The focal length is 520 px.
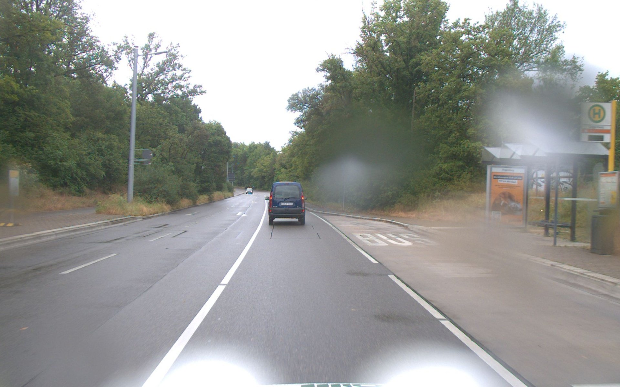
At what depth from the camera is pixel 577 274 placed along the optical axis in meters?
9.13

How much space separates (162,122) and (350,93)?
109ft

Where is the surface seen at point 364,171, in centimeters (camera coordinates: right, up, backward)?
(320, 117, -3359)

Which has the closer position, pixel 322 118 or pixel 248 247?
pixel 248 247

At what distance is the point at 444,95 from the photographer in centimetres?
3024

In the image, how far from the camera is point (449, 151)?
98.7 ft

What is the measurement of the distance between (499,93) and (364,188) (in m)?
9.77

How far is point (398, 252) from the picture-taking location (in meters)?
12.9

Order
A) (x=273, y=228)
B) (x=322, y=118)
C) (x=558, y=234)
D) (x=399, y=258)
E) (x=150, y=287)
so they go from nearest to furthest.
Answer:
(x=150, y=287)
(x=399, y=258)
(x=558, y=234)
(x=273, y=228)
(x=322, y=118)

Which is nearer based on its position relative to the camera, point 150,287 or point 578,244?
point 150,287

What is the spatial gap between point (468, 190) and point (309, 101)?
58.9ft

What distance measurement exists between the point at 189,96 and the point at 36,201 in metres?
52.0

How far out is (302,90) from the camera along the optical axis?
41.5 meters

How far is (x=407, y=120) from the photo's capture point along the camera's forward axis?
123 feet

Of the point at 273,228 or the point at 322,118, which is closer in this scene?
the point at 273,228

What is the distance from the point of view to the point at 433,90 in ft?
103

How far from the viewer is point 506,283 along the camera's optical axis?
28.5 ft

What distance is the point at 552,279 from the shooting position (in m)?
9.11

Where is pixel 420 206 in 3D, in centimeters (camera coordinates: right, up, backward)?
(580, -84, -2863)

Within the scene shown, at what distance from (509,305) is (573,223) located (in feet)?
37.7

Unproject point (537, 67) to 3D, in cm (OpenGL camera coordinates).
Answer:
(912, 480, -2136)

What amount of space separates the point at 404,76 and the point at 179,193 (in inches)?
679

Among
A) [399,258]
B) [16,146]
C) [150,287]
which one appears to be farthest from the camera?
[16,146]
